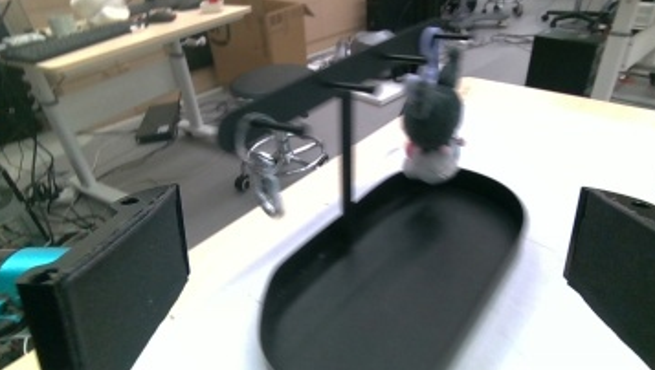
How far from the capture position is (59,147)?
2.15 meters

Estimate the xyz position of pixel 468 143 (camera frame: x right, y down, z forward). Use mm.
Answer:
(198, -58, 551)

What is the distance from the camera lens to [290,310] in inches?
13.50

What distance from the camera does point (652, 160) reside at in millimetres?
482

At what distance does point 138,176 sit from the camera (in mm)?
1822

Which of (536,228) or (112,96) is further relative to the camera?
(112,96)

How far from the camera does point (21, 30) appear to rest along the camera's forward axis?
143.7cm

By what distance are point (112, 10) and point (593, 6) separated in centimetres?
406.7

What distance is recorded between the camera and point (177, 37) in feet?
4.41

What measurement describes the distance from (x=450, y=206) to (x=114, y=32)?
4.265ft

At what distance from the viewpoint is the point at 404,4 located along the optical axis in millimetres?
3177

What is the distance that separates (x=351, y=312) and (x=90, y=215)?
1.58 metres

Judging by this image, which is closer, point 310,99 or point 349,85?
point 310,99

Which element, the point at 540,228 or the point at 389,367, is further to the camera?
the point at 540,228

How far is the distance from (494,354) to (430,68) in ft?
0.78

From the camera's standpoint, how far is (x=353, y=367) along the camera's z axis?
0.29 meters

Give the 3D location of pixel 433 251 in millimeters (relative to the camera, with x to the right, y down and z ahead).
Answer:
(104, 65, 386)
